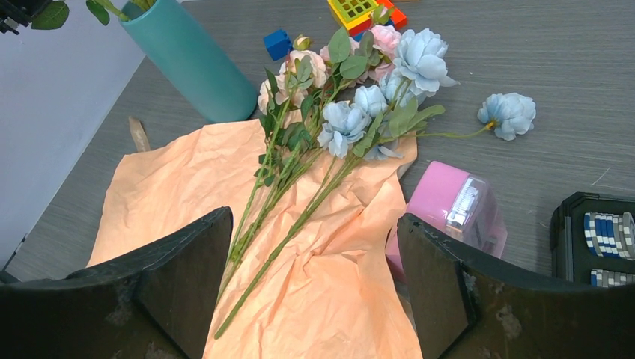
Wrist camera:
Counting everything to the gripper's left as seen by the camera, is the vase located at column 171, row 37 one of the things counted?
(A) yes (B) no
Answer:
A
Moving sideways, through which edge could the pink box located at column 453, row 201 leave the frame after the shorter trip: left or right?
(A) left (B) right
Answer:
B
